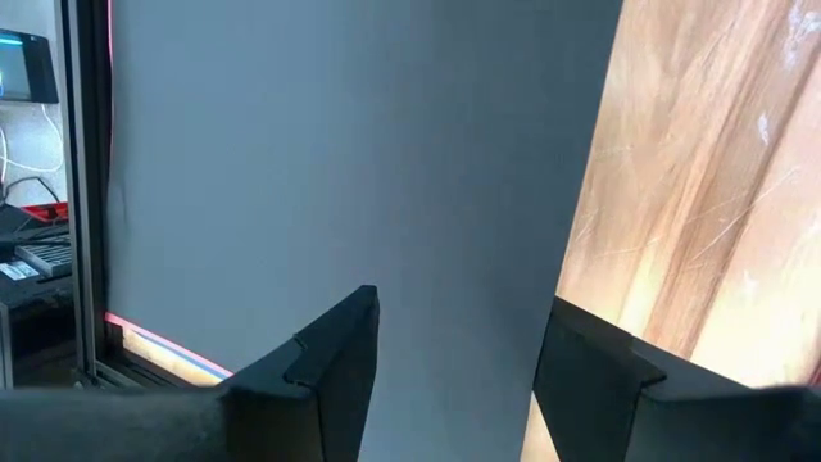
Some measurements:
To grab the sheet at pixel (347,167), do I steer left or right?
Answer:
left
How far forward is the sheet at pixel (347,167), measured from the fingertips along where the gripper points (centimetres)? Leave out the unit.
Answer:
9.4
